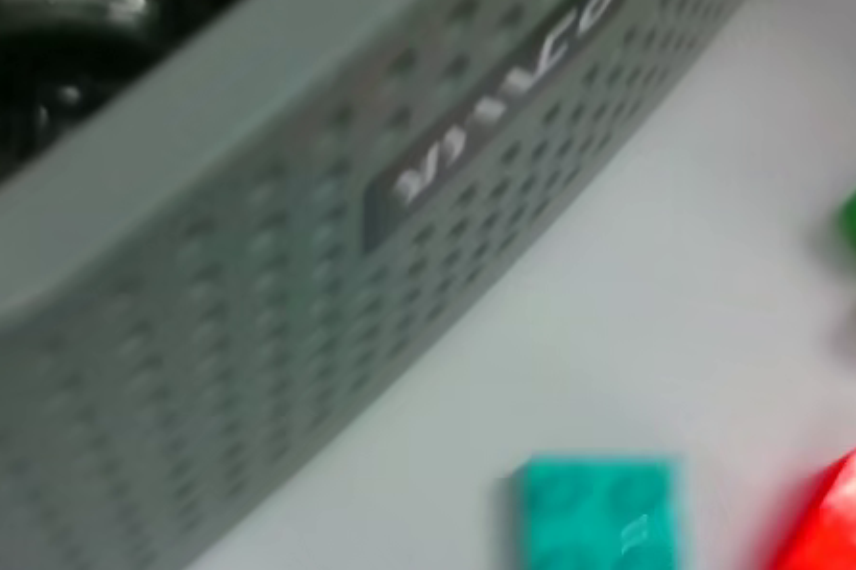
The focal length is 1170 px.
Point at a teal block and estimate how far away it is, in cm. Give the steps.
Position in the image: (597, 536)
Edges: (507, 537), (680, 537)
Size in pixels = 680 - 507 = 173 px
Actual size ≈ 3.5 cm
Depth = focal length × actual size / size in pixels = 1170 × 3.5 / 173 = 23.7 cm
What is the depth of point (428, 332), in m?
0.24
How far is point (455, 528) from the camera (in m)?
0.25
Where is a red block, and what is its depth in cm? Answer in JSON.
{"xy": [841, 536], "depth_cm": 24.1}
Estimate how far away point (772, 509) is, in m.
0.26
